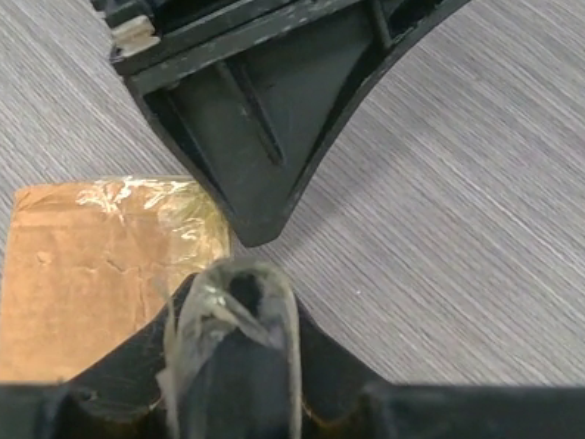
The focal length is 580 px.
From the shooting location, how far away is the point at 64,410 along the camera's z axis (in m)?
0.038

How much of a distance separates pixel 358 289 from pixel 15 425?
236 mm

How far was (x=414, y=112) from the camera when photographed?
0.299 metres

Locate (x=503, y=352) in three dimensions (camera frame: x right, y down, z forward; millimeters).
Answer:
(91, 58, 257)

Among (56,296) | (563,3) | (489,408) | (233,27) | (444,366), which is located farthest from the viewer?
(563,3)

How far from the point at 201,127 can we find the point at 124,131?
132mm

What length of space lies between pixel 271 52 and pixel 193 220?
0.061m

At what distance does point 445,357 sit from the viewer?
0.834 ft

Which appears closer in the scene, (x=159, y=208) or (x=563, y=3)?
(x=159, y=208)

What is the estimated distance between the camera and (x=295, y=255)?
26.5 centimetres

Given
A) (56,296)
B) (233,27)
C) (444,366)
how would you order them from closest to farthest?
(233,27)
(56,296)
(444,366)

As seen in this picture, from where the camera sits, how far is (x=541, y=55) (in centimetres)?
31.9

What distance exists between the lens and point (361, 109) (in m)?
0.297

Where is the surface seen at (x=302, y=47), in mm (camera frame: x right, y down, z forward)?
(2, -44, 151)

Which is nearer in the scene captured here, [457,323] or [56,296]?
[56,296]

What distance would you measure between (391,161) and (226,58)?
0.516 feet

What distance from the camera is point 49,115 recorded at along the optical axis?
281 mm

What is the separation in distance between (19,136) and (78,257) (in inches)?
5.22

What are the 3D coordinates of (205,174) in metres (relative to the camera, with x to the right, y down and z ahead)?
(-0.026, -0.013, 0.170)

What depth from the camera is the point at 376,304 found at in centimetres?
26.0

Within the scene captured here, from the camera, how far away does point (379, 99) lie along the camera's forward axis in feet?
0.984

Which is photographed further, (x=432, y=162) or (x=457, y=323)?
(x=432, y=162)

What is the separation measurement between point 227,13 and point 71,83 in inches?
7.45
